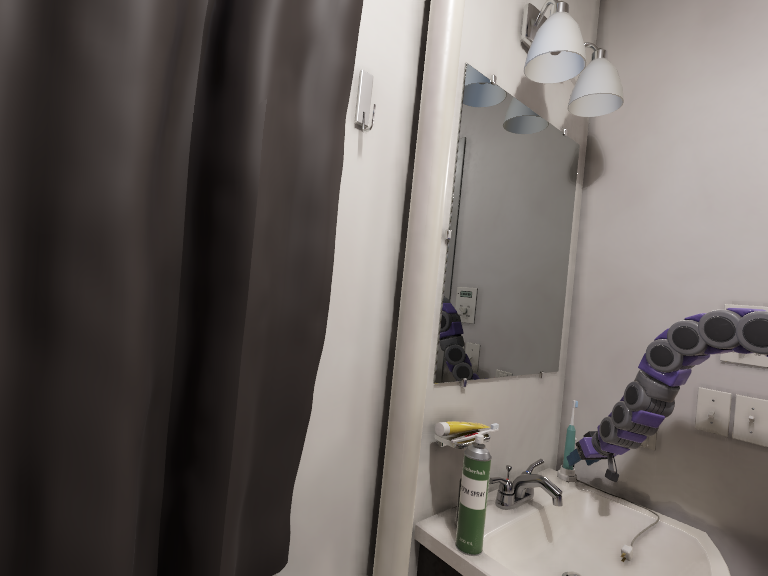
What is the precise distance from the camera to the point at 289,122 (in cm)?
62.6

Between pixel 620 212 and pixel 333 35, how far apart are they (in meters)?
1.091

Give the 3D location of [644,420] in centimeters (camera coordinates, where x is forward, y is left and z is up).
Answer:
(99.4, -64.7, -32.9)

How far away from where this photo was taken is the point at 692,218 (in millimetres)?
1168

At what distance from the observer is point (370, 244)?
0.818 m

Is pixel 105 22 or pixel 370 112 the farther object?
pixel 370 112

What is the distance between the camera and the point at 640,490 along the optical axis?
1206mm

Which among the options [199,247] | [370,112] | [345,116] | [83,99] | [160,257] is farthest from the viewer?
[370,112]

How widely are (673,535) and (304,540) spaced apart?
0.963m

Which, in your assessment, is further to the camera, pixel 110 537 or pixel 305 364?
pixel 305 364

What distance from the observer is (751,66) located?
3.601 ft

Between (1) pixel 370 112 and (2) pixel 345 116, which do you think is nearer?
(2) pixel 345 116

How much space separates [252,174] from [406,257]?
0.373 metres

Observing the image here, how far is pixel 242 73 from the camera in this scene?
552 mm

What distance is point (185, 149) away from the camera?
1.880 feet

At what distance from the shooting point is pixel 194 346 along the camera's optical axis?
1.881 ft

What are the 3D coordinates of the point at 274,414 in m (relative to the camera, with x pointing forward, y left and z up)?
(0.647, 0.177, -0.205)

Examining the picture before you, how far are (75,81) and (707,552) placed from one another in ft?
4.866

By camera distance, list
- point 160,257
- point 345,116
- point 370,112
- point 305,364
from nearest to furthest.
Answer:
point 160,257 < point 305,364 < point 345,116 < point 370,112

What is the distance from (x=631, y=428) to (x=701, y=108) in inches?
37.31

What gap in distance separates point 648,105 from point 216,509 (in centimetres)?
157.5

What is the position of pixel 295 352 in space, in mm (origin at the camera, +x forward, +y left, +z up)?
(656, 145, -106)

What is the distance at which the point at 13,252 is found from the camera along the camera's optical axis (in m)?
0.423
